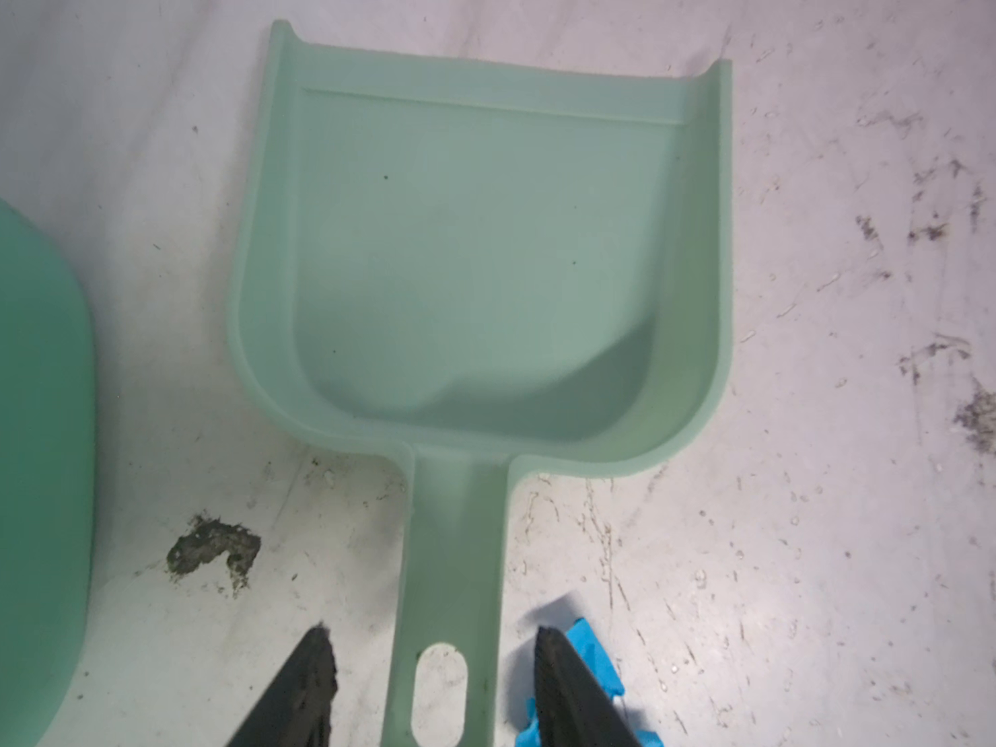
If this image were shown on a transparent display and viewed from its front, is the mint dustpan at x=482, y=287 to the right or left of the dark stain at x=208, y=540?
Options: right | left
right
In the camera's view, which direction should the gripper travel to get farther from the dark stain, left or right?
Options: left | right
right
